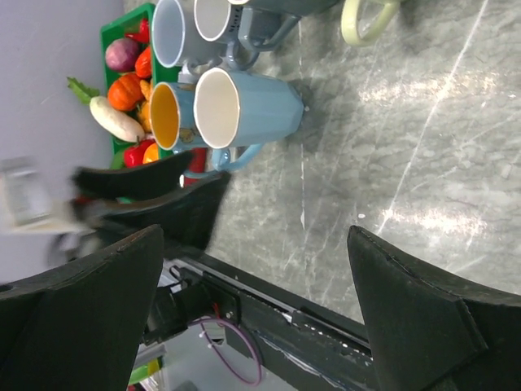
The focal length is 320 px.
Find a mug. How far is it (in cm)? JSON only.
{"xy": [242, 109], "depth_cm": 31.5}
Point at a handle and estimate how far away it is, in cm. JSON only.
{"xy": [350, 14], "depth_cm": 24.5}
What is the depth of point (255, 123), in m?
0.33
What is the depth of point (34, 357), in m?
0.07
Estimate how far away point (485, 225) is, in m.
0.27
